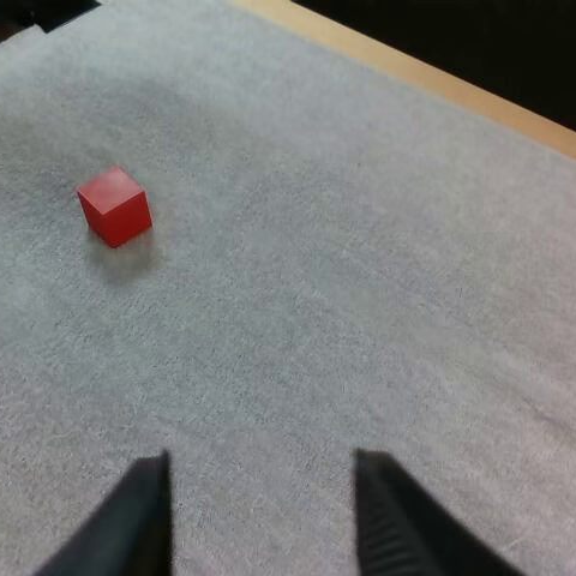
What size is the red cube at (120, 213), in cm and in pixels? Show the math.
Physical size ~ 5.3 cm
Endpoints: (98, 177), (133, 235)
Size in the image = sqrt((133 - 98)**2 + (235 - 177)**2) = 68 px
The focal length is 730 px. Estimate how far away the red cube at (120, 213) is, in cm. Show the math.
Depth = focal length * physical size / size in the image = 730 * 5.3 / 68 = 56.9 cm
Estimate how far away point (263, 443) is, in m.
0.465
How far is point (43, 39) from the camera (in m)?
0.771
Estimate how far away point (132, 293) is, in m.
0.549
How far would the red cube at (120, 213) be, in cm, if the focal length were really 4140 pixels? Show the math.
Depth = focal length * physical size / size in the image = 4140 * 5.3 / 68 = 322.7 cm
